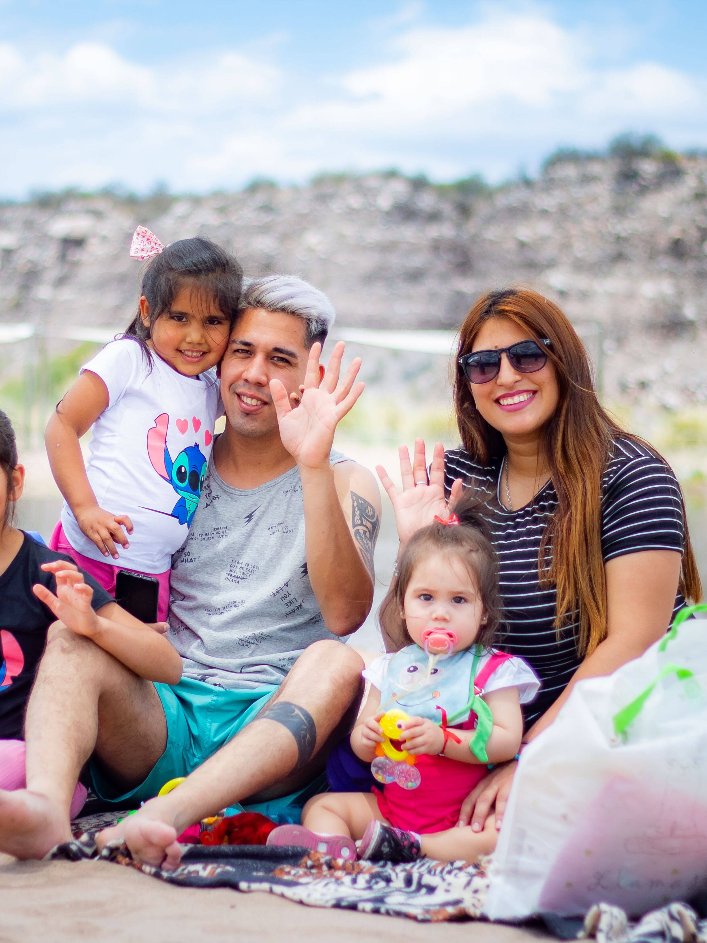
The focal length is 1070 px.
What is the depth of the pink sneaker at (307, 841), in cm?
248.4
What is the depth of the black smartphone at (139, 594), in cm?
308.2
